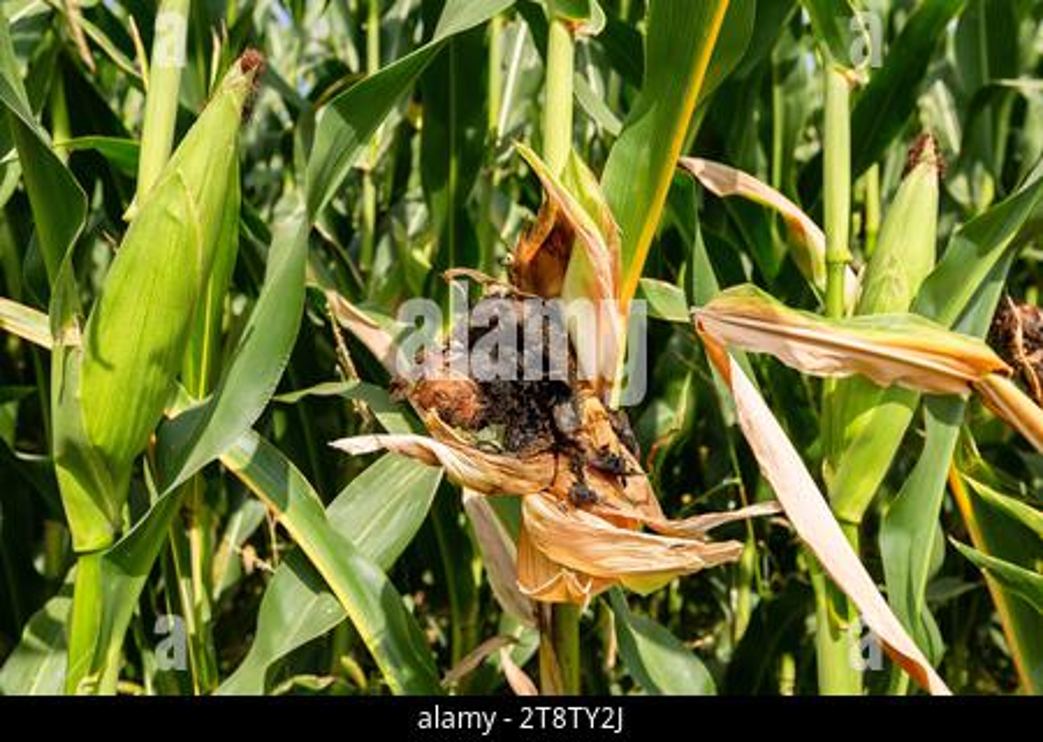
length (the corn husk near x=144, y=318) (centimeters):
26
